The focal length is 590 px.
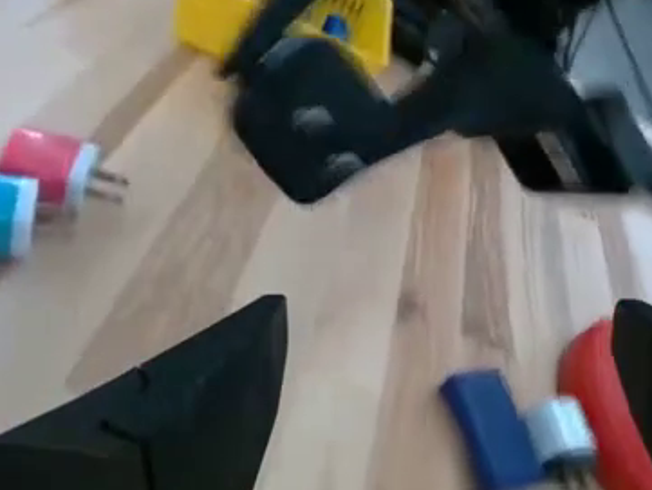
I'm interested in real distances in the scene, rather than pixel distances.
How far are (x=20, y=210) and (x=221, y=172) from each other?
12.4 cm

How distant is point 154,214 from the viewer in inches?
12.56

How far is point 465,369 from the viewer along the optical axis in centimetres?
33.2

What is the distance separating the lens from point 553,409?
0.30m

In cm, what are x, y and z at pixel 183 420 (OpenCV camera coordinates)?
(-1.6, 2.0, 7.0)

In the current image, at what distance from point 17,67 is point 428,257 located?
264mm

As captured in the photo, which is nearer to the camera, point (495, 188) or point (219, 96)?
point (219, 96)

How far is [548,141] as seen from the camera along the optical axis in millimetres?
198

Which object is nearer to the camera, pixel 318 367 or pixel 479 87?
pixel 479 87

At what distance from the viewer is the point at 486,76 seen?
164 millimetres

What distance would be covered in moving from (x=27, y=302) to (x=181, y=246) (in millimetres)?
74

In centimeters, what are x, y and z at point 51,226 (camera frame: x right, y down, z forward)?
(-12.6, -0.9, 29.0)

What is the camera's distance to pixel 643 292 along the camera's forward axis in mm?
461

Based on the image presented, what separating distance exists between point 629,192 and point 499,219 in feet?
0.86

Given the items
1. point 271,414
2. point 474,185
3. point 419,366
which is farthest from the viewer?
point 474,185

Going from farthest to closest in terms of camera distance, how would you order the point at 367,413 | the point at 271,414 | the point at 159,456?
the point at 367,413, the point at 271,414, the point at 159,456

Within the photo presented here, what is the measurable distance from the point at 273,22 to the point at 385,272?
22.6 centimetres

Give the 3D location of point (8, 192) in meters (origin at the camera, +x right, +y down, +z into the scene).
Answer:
(-0.128, -0.022, 0.256)

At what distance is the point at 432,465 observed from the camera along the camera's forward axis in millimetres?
285

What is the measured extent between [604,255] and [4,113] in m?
0.43

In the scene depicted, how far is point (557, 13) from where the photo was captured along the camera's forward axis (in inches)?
6.65

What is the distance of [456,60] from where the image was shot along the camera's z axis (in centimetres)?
18.0

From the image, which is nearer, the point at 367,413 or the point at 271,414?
the point at 271,414
